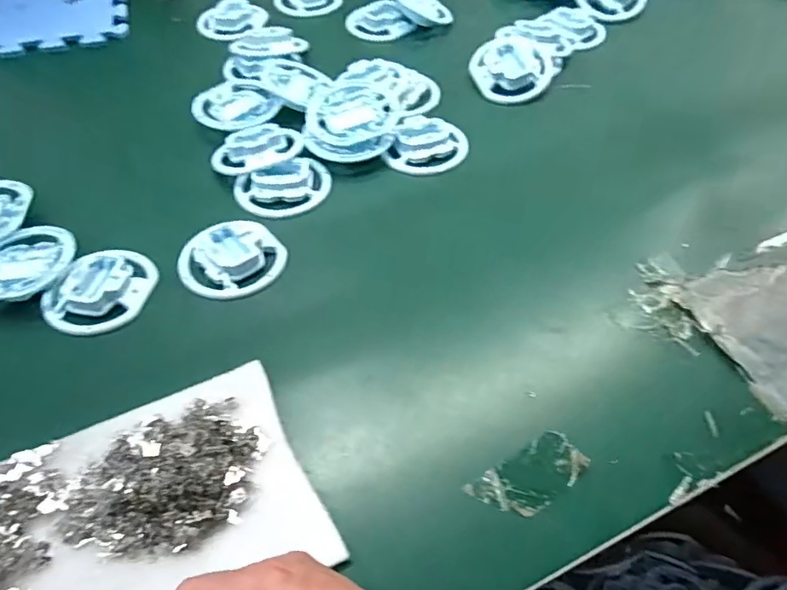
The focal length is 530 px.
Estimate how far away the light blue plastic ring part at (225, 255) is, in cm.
53.6
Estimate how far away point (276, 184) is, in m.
0.570
